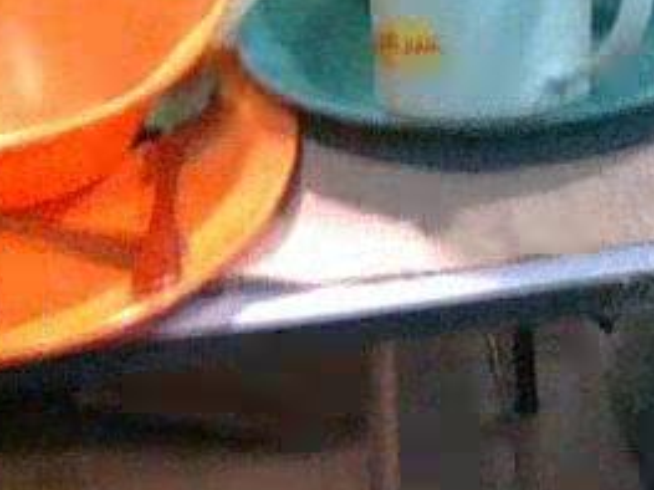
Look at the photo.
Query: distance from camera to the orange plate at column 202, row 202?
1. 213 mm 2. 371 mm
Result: 2. 371 mm
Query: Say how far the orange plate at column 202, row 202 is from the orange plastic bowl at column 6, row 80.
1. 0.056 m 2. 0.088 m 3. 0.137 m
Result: 3. 0.137 m
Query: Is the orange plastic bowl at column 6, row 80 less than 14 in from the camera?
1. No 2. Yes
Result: 1. No
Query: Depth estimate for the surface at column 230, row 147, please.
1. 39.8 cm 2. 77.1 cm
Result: 1. 39.8 cm
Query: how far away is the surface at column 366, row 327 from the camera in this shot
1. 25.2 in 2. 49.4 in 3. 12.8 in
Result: 3. 12.8 in
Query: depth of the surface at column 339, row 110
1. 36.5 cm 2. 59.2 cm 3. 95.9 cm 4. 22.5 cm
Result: 1. 36.5 cm
